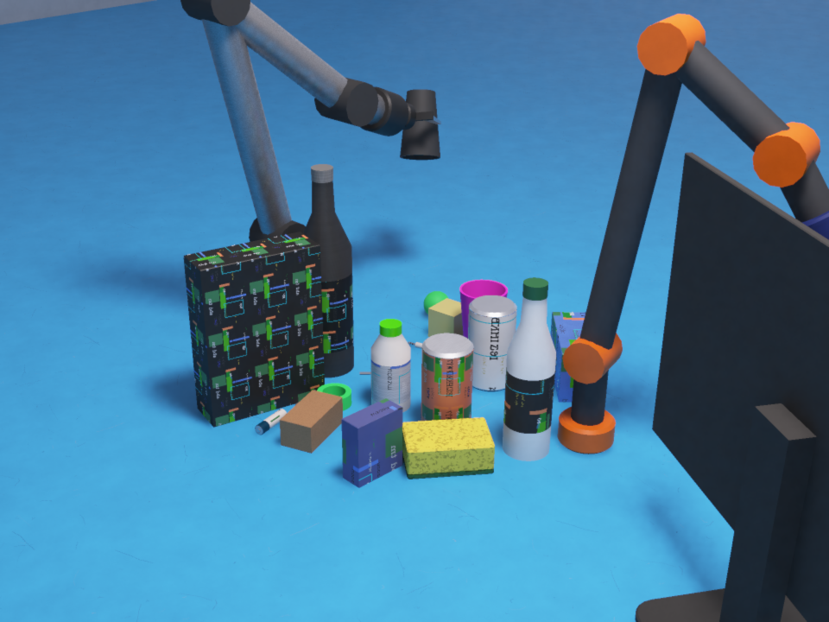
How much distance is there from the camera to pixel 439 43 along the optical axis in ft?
12.093

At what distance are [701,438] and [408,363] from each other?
46.2 centimetres

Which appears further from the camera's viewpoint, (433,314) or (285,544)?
(433,314)

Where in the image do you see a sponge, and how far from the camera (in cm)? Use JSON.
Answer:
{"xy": [447, 448], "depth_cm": 129.0}

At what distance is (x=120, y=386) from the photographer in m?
1.503

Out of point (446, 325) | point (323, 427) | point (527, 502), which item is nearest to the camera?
point (527, 502)

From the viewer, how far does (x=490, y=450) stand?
1297 millimetres

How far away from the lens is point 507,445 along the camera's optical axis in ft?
4.415

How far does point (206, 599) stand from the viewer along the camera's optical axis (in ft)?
3.613

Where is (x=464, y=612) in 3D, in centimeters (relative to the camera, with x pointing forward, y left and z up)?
(108.7, -5.0, -30.6)

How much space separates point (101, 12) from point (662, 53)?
352.9cm

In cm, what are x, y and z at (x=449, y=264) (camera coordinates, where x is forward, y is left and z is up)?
(191.0, -6.2, 8.3)

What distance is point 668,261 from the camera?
1932 millimetres

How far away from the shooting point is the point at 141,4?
171.49 inches

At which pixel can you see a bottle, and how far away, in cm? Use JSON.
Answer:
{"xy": [391, 364], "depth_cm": 140.7}

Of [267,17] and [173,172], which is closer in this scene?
[267,17]

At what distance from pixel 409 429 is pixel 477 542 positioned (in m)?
0.191

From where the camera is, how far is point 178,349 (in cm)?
160.6

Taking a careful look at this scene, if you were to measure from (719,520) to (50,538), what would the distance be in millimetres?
758
